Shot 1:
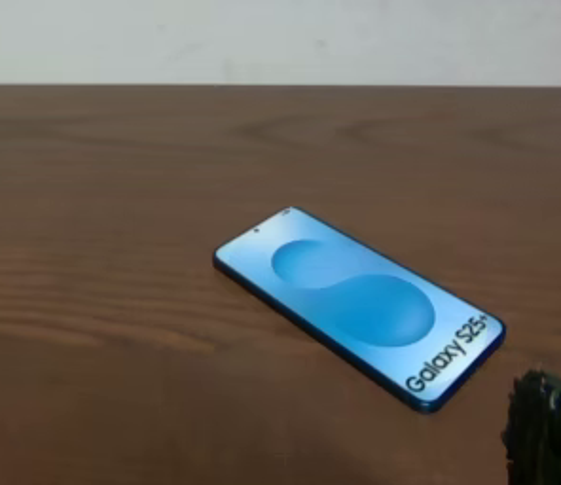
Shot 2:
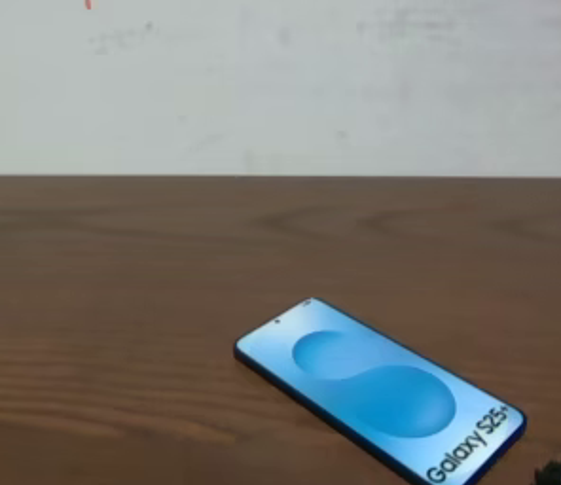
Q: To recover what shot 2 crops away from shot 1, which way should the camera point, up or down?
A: down
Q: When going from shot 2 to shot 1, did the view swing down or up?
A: down
